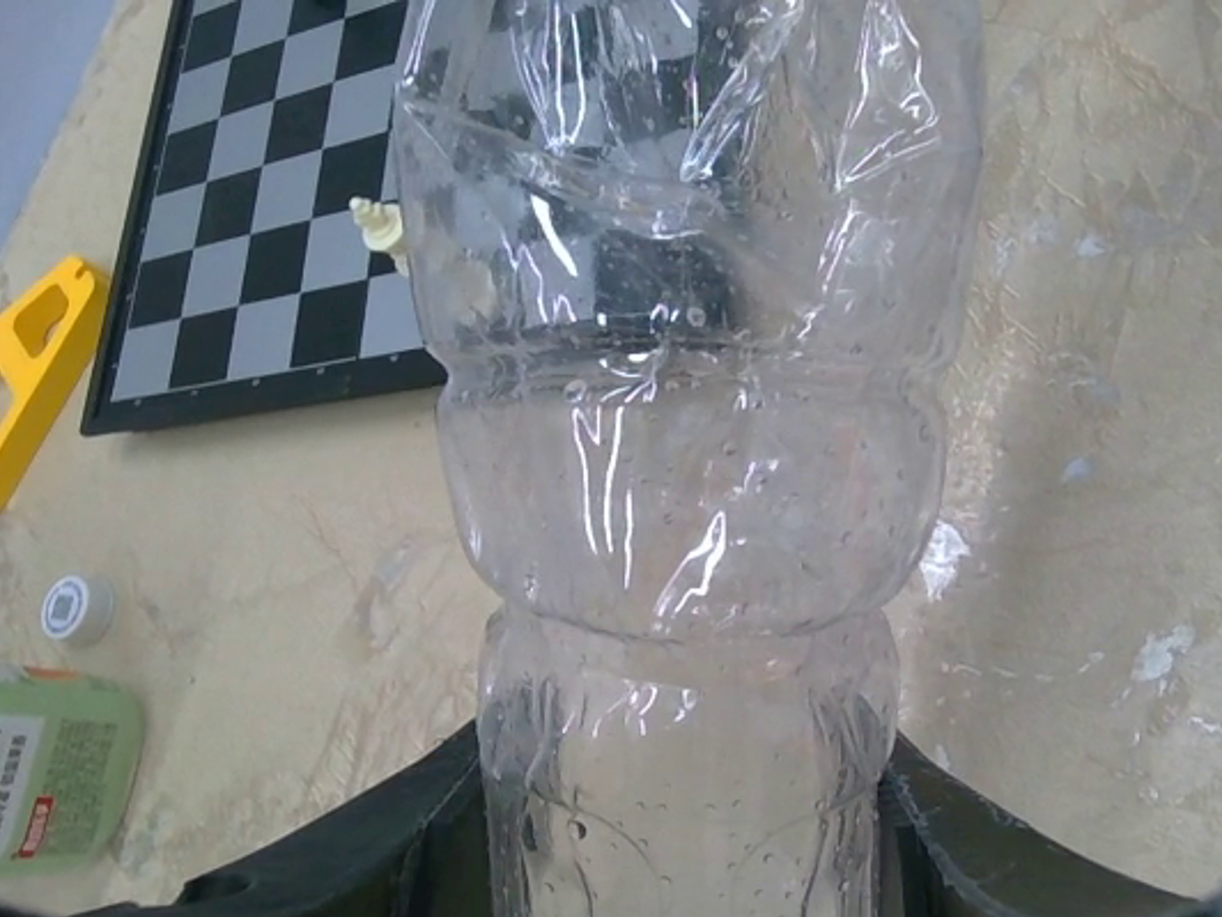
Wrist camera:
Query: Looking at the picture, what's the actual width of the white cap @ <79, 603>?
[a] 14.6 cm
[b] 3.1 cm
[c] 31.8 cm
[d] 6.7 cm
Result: b
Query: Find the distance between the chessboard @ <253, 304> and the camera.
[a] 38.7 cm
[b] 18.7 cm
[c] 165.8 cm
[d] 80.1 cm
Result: a
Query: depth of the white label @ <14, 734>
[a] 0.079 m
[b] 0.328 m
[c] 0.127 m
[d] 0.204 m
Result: b
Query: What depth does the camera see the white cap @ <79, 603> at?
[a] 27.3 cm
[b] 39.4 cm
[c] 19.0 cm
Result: b
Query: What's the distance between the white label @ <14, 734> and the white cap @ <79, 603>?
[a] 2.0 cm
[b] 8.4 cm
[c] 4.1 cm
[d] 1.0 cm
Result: b
